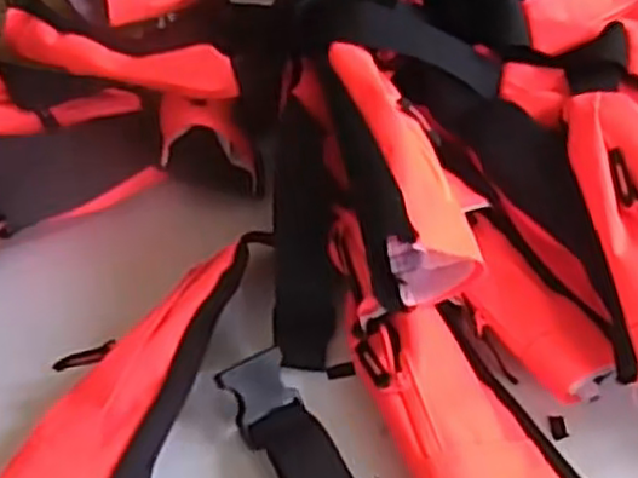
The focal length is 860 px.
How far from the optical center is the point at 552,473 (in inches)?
21.24

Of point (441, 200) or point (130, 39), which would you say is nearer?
point (441, 200)

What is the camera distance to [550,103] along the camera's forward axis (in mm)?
646

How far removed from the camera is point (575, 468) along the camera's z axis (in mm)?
548

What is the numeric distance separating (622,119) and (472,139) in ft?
0.381

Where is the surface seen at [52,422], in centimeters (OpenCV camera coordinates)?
(-15.8, 10.9, 54.2)

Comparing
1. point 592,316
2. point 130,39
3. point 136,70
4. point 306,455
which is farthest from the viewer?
point 130,39

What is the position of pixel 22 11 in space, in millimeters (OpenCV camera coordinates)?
(-248, -193, 739)

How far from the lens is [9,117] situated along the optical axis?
0.726 meters

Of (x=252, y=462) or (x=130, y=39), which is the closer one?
(x=252, y=462)

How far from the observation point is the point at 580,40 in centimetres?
64.7

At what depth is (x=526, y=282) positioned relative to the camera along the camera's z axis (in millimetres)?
623

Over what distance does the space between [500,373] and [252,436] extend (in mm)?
174

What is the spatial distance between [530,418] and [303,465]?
15.8 cm

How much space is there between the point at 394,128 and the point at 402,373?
15.9 centimetres

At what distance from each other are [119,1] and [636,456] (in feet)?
1.915

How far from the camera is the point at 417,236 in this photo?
51.0 centimetres

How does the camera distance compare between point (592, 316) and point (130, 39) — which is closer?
point (592, 316)

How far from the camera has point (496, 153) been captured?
656mm

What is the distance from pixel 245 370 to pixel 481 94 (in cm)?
27.0

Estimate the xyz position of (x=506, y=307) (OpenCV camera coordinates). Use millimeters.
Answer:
(133, 48, 604)

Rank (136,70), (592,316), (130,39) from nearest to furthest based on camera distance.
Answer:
(592,316), (136,70), (130,39)

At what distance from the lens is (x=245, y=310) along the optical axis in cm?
65.0
